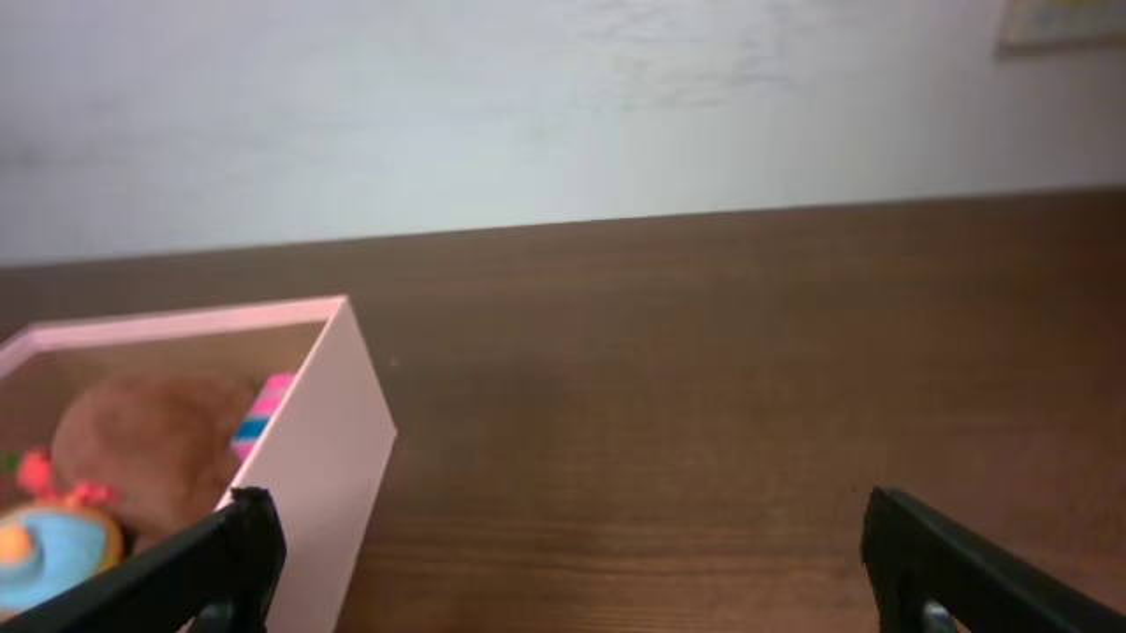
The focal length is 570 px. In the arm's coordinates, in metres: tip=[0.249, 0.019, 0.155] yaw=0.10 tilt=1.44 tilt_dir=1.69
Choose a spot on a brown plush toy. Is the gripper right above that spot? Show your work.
Brown plush toy: pixel (146, 428)
Going straight down, the gripper lands: below the picture
Gap right in the picture ≈ -0.224 m
Gap up in the picture ≈ 0.151 m
Picture right, in the arm's axes = (cos(yaw), sin(yaw)) = (cos(0.10), sin(0.10)) = (0.995, 0.100)
Picture up, in the arm's axes = (-sin(yaw), cos(yaw)) = (-0.100, 0.995)
Move = gap right × picture right + gap up × picture up = -0.224 × (0.995, 0.100) + 0.151 × (-0.100, 0.995) = (-0.238, 0.128) m
Goal = tip + move = (0.249, 0.019) + (-0.238, 0.128) = (0.011, 0.147) m
Length of the move = √((-0.238)² + 0.128²) = 0.270 m
Lined up (within 0.02 m)? 0.270 ≥ 0.02, so no
